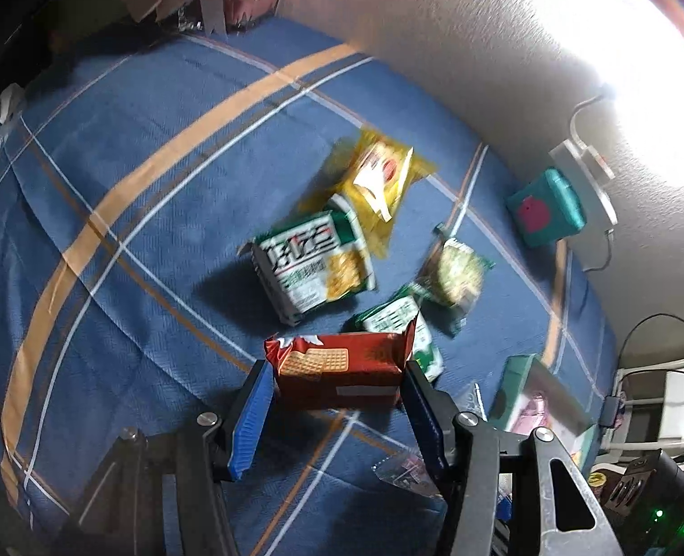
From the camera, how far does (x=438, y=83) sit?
0.29 metres

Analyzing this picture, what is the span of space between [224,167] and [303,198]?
68mm

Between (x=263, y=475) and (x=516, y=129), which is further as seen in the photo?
(x=516, y=129)

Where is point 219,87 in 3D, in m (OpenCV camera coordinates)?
(-0.118, -0.191, 0.206)

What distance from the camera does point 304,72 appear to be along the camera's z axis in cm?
24.7

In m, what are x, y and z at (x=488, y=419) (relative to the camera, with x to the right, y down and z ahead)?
(0.142, 0.133, 0.213)

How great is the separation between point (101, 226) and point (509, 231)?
0.41 metres

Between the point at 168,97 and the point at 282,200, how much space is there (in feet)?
0.55

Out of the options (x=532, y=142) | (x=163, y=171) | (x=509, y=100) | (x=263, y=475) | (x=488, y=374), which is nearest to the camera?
(x=263, y=475)

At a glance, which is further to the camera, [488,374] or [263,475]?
[488,374]

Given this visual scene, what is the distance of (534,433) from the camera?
0.198ft

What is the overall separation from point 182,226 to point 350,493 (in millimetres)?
229

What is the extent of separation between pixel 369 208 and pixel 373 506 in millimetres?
225

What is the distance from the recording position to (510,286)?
0.27 metres

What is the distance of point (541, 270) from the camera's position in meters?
0.30

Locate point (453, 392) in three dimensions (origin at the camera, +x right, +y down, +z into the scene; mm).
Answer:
(96, 97, 208)

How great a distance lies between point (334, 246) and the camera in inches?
6.47

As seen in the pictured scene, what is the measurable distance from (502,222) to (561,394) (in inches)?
9.07

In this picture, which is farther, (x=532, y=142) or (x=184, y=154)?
(x=532, y=142)

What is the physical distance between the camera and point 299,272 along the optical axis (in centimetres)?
15.9

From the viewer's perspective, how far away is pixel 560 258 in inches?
13.24

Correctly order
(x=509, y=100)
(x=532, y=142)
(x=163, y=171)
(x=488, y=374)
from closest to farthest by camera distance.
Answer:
1. (x=163, y=171)
2. (x=488, y=374)
3. (x=509, y=100)
4. (x=532, y=142)

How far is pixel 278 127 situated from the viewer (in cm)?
21.5
